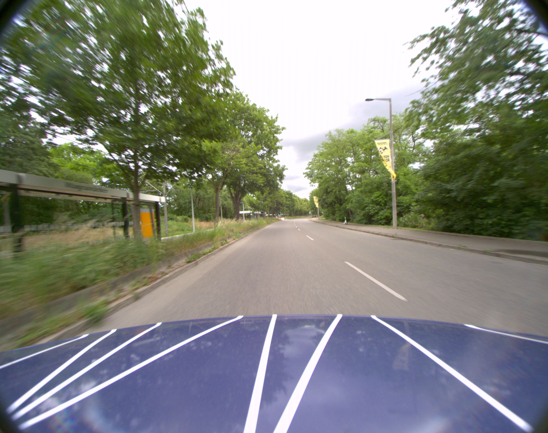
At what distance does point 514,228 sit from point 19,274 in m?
15.7

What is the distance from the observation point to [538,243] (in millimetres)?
7842

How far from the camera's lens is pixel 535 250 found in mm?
6695

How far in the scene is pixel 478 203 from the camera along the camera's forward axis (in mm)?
10862

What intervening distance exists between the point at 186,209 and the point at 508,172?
48.3 m

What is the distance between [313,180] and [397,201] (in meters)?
21.9

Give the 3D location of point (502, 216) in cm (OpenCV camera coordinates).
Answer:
(1009, -8, 854)

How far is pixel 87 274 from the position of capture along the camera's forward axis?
3659 millimetres

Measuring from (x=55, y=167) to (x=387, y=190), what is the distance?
31418 millimetres

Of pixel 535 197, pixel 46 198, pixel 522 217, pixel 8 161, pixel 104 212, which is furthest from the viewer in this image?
pixel 104 212

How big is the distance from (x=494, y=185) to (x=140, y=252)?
46.7 ft

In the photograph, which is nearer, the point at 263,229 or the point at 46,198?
the point at 46,198

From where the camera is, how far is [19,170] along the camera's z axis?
1544 centimetres

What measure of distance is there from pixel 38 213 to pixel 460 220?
33.8 metres

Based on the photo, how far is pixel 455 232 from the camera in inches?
457

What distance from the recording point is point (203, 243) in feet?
29.2

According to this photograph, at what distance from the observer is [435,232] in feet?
45.7

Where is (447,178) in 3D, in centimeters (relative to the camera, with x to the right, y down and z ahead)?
(1076, -248, 1203)

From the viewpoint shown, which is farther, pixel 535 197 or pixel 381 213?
pixel 381 213

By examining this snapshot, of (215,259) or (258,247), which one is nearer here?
(215,259)

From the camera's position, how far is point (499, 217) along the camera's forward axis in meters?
8.55

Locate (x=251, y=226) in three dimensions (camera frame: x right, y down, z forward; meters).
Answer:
(-2.82, 0.97, 22.70)

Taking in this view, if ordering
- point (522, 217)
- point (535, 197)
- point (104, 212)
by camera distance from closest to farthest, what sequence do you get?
point (535, 197) → point (522, 217) → point (104, 212)
